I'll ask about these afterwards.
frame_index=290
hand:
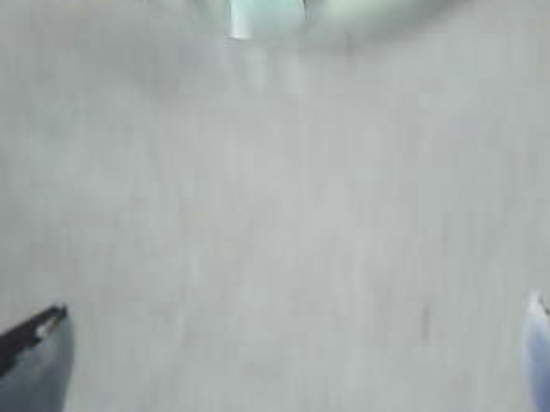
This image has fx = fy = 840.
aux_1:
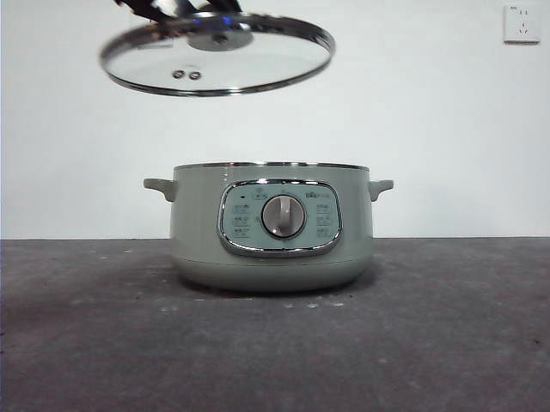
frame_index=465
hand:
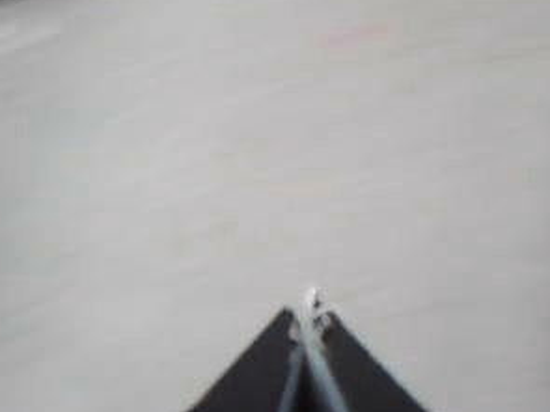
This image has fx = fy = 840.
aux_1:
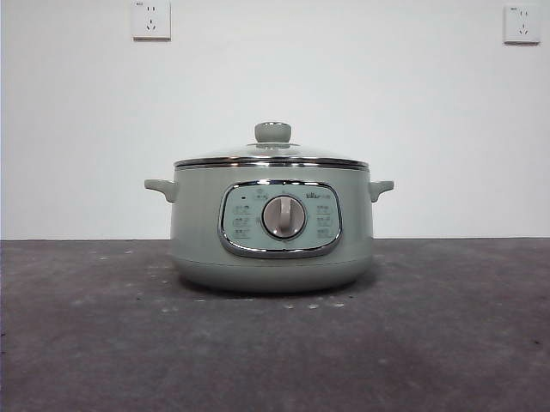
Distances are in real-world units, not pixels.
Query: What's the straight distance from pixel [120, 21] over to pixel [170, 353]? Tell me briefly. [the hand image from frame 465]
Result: I get 18.6 centimetres.
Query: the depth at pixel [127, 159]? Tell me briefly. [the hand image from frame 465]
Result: Roughly 42.1 centimetres from the viewpoint.
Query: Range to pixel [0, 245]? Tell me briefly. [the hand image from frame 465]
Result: About 40.8 centimetres.
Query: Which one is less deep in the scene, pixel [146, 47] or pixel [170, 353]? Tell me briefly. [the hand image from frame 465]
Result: Going with pixel [170, 353].
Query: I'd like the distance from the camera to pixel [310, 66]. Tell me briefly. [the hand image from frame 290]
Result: It's about 47.7 centimetres away.
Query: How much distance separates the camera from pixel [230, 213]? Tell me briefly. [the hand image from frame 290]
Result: About 45.4 centimetres from the camera.
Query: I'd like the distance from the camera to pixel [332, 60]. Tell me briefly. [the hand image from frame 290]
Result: I'd estimate 47.7 centimetres.
